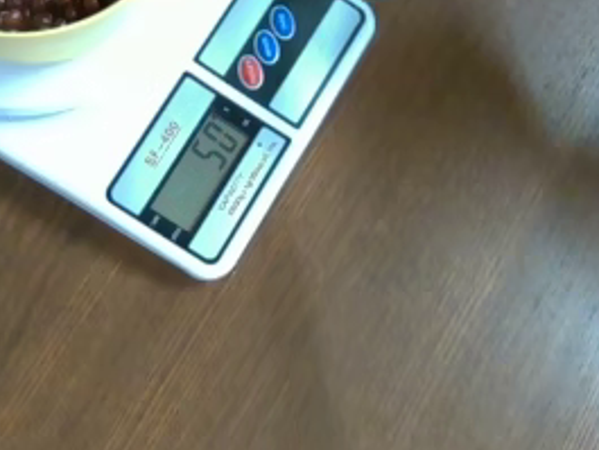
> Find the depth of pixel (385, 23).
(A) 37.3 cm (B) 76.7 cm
A
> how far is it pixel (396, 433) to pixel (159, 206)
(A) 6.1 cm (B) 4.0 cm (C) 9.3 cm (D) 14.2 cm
D
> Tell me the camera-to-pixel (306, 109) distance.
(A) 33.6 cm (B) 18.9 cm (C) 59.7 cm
A
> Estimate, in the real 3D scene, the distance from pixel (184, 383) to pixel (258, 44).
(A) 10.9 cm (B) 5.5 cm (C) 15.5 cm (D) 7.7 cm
C
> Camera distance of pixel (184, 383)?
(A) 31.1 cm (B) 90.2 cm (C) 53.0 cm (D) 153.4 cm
A
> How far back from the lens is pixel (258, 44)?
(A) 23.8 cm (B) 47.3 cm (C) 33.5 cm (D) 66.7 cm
C
